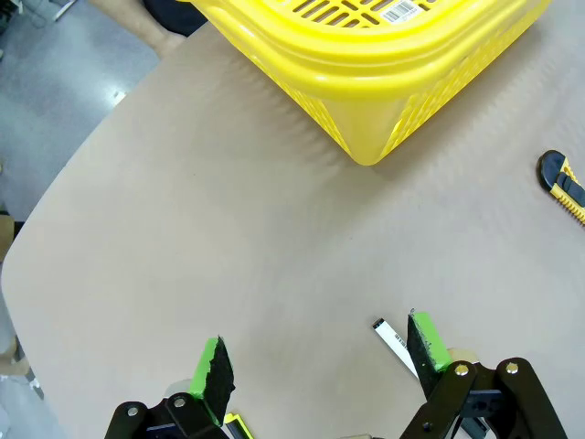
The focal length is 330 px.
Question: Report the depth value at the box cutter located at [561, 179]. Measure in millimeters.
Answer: 201

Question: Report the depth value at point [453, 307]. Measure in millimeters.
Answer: 218

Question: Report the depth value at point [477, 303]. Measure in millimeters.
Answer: 215

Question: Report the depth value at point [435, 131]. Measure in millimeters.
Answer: 239

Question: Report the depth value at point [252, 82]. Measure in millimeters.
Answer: 277

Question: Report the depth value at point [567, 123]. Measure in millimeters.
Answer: 213

